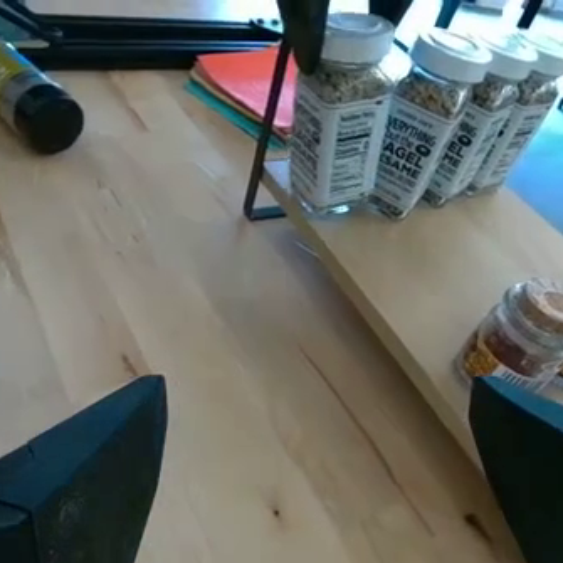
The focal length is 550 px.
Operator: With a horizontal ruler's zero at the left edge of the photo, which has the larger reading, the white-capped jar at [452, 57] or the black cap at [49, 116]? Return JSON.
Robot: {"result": "the white-capped jar"}
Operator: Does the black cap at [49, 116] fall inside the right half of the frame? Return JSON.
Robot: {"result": "no"}
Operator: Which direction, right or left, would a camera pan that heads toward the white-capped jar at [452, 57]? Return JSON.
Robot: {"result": "right"}
